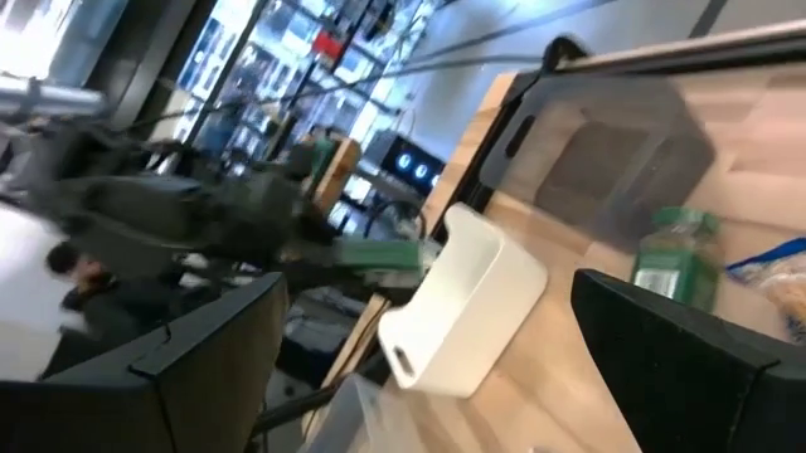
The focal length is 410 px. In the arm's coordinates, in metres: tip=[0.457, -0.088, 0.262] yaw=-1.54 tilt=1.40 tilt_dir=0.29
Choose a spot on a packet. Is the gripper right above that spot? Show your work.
Packet: pixel (771, 272)
Where the gripper would land: below the image
Offset right in the image: about 0.038 m
Offset up in the image: about 0.094 m
Image right, in the arm's axes = (cos(yaw), sin(yaw)) = (cos(-1.54), sin(-1.54)) = (0.031, -1.000)
Image up, in the arm's axes = (-sin(yaw), cos(yaw)) = (1.000, 0.031)
Move = offset right * image right + offset up * image up = 0.038 * (0.031, -1.000) + 0.094 * (1.000, 0.031) = (0.095, -0.035) m
Target = tip + move = (0.457, -0.088) + (0.095, -0.035) = (0.552, -0.123) m
Distance to move = sqrt(0.095^2 + (-0.035)^2) = 0.101 m
Lined up (within 0.02 m)? 0.101 >= 0.02, so no
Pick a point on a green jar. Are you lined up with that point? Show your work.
Green jar: pixel (678, 262)
Where the gripper would land: below the image
Offset right in the image: about 0.002 m
Offset up in the image: about 0.135 m
Image right, in the arm's axes = (cos(yaw), sin(yaw)) = (cos(-1.54), sin(-1.54)) = (0.031, -1.000)
Image up, in the arm's axes = (-sin(yaw), cos(yaw)) = (1.000, 0.031)
Move = offset right * image right + offset up * image up = 0.002 * (0.031, -1.000) + 0.135 * (1.000, 0.031) = (0.135, 0.002) m
Target = tip + move = (0.457, -0.088) + (0.135, 0.002) = (0.592, -0.086) m
Distance to move = sqrt(0.135^2 + 0.002^2) = 0.135 m
Lined up (within 0.02 m)? 0.135 >= 0.02, so no
